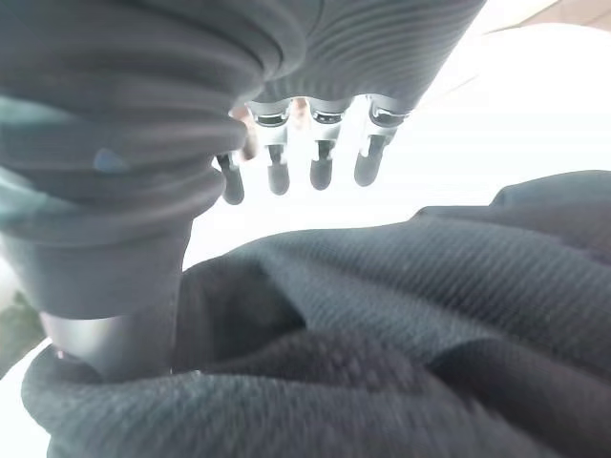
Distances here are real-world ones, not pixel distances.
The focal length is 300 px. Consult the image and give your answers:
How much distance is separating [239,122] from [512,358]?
0.08 meters

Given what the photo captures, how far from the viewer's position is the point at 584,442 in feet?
0.16

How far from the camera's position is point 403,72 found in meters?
0.08

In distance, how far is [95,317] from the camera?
70 millimetres

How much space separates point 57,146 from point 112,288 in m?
0.03

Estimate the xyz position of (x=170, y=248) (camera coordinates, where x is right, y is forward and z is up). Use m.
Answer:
(-0.028, 0.071, -0.001)

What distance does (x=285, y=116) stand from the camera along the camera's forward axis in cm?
13.3

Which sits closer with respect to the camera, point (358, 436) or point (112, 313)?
point (358, 436)

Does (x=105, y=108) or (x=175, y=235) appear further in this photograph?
(x=175, y=235)

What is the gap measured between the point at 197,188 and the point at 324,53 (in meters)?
0.04

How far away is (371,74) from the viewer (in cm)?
8.2

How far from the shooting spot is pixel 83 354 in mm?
73

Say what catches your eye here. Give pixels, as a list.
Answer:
- cloth (400, 315)

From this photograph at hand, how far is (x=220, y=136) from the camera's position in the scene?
0.07 metres

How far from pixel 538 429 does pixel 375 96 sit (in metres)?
0.09

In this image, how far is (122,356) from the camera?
0.07m

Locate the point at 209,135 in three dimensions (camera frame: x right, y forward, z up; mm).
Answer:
(-17, 65, 23)
